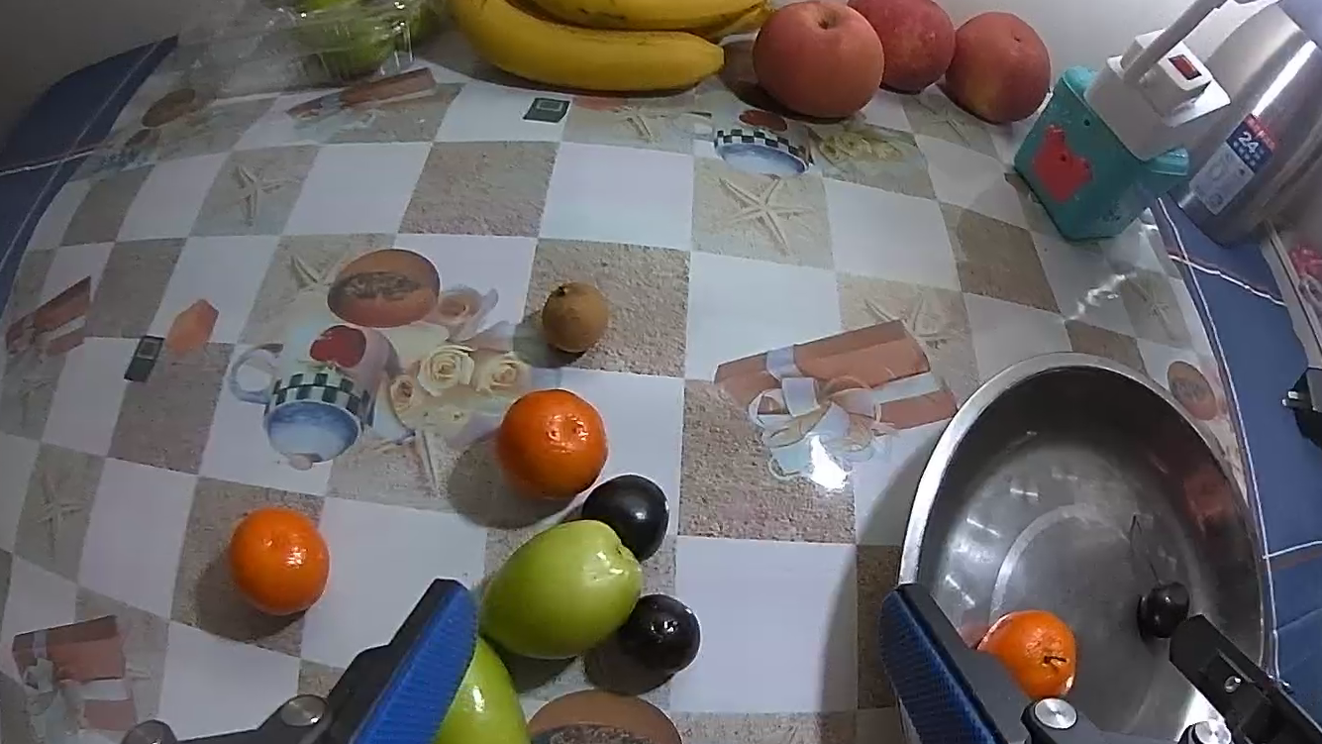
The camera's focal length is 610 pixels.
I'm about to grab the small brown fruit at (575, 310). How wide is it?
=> ~0.025 meters
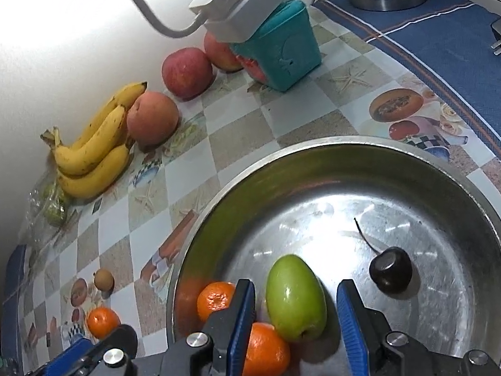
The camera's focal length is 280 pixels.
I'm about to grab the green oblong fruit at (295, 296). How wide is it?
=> ~0.036 meters
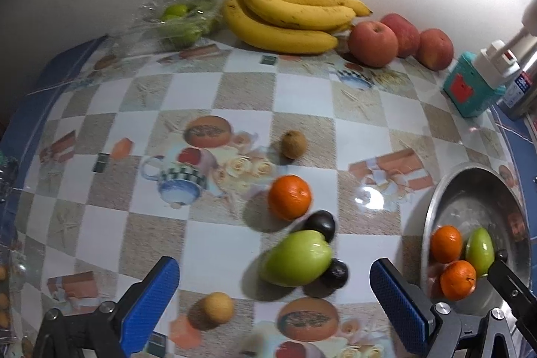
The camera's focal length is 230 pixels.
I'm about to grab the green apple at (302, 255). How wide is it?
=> ~0.050 meters
